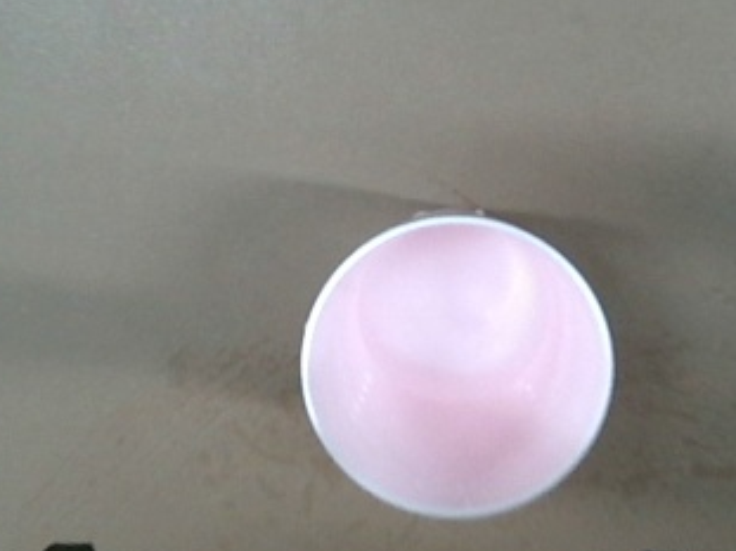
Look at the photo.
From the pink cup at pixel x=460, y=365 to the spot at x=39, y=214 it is 15 cm.
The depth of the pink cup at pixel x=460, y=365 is 31 cm.
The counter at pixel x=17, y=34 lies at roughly 30 cm from the camera.
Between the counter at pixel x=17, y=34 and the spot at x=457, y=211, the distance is 15 cm.
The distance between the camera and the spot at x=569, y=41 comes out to 28 cm.
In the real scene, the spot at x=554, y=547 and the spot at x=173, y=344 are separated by 15 cm, point to point.
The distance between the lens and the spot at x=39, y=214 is 31 cm.
